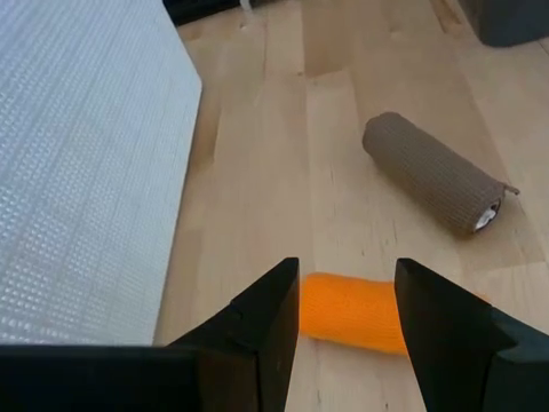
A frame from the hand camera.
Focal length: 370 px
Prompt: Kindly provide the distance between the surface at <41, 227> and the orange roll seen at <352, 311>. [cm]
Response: 17.0 centimetres.

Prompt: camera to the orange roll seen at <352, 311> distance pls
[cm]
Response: 20.6 centimetres.

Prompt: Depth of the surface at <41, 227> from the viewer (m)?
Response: 0.200 metres.

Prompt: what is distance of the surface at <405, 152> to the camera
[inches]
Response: 10.1 inches.

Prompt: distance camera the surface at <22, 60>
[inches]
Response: 8.0 inches.

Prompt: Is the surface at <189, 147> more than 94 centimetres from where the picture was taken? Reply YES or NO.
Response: NO.

